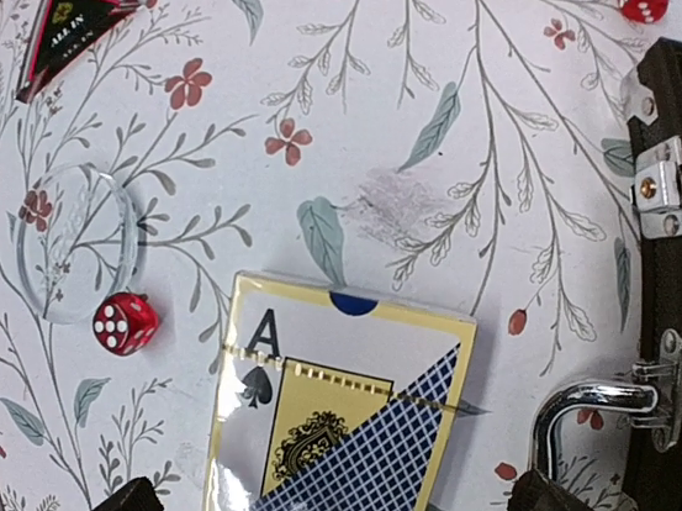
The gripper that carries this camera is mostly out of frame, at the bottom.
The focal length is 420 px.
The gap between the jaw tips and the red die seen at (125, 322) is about 3.3 in.
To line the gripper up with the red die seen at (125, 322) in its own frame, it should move 2.6 in left and 1.0 in up.
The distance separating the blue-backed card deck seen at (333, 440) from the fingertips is 0.7 in.
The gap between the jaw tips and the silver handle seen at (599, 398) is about 3.0 in.
